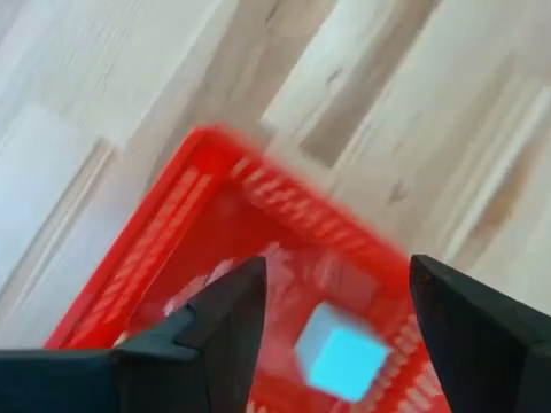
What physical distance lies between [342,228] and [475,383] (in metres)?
0.084

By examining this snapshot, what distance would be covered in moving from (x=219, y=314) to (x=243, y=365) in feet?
0.062

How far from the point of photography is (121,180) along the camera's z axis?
180mm

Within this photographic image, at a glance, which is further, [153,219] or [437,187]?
[437,187]

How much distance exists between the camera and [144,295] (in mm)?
183

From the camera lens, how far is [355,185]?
0.633 ft

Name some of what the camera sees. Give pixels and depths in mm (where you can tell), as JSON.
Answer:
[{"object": "red bin", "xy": [186, 218]}, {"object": "teal cube", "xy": [341, 355], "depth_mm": 164}]

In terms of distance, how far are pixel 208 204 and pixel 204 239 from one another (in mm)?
17

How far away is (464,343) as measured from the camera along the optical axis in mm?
74

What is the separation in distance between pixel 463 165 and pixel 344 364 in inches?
4.89

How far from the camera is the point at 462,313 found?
74mm

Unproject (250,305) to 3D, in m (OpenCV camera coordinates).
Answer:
(-0.006, 0.023, 0.086)

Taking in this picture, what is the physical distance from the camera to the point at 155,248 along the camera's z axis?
0.520 ft

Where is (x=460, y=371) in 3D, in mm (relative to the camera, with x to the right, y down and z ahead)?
(40, 35, 75)

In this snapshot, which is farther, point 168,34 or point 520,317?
point 168,34

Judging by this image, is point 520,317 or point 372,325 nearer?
point 520,317

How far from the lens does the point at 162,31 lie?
175 millimetres

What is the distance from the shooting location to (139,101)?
0.582ft
